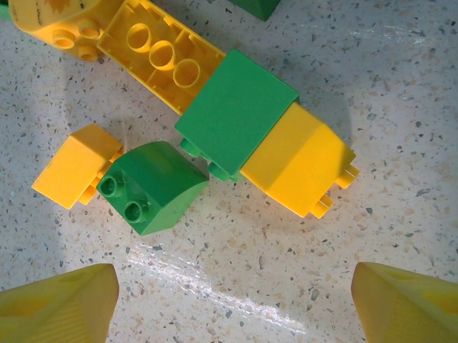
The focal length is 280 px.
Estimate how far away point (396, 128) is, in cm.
11.6
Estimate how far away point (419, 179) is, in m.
0.11
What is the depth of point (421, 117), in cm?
11.3
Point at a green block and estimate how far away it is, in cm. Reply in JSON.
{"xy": [235, 118], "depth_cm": 10.2}
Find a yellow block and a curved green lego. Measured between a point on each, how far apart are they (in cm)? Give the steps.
Yellow block: pixel (297, 164), depth: about 9.8 cm
Curved green lego: pixel (150, 183), depth: about 11.7 cm
Gap in the image plane: about 5.7 cm
Depth gap = 11.7 - 9.8 = 1.9 cm
Distance = sqrt(gap in the image plane^2 + depth gap^2) = sqrt(5.7^2 + 1.9^2) = 6.0 cm
